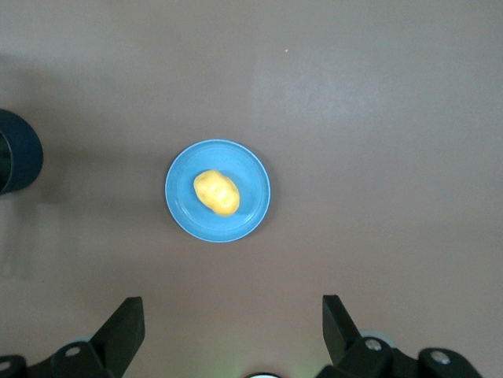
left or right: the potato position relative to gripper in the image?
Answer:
Left.
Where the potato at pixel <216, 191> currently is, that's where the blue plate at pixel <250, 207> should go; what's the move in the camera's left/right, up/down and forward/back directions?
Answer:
59 mm to the left; 30 mm up; 47 mm back.
